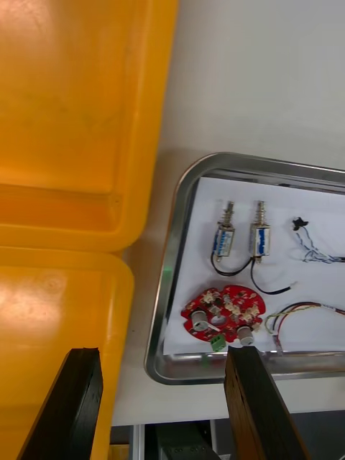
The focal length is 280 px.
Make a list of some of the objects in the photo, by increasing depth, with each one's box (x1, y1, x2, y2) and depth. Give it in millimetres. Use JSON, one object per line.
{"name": "yellow plastic bin", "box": [0, 0, 177, 252], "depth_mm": 206}
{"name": "small metal solenoid", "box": [213, 201, 235, 262], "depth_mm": 262}
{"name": "small metal solenoid", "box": [249, 201, 270, 262], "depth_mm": 269}
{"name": "yellow plastic bin", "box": [0, 248, 133, 460], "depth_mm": 276}
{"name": "red circuit board", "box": [181, 285, 266, 342], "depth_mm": 300}
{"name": "cable with black connector", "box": [293, 217, 345, 264], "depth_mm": 310}
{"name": "metal tray", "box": [145, 152, 345, 385], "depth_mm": 327}
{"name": "white paper sheet", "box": [164, 178, 345, 354], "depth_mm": 359}

